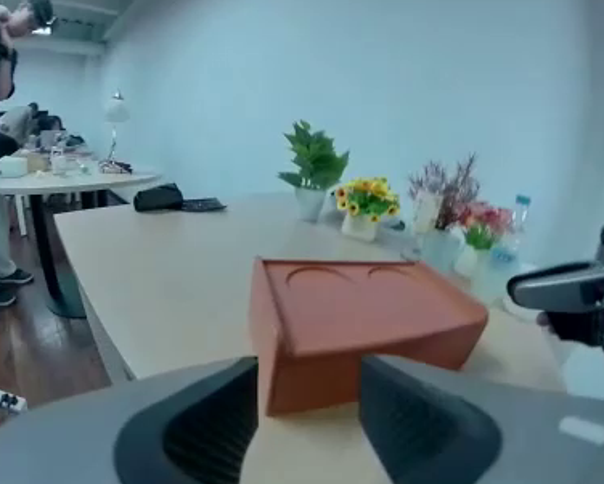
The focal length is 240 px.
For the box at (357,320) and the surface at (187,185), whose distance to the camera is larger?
The surface at (187,185) is further.
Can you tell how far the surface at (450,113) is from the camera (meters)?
The depth is 0.815 m.
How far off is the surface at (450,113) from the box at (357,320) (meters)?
Best guess: 1.006 m.
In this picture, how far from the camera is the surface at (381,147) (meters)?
I'd estimate 1.015 m.
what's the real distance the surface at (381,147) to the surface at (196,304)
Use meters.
Estimated: 1.005 m.
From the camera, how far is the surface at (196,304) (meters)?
Roughly 0.307 m from the viewpoint.
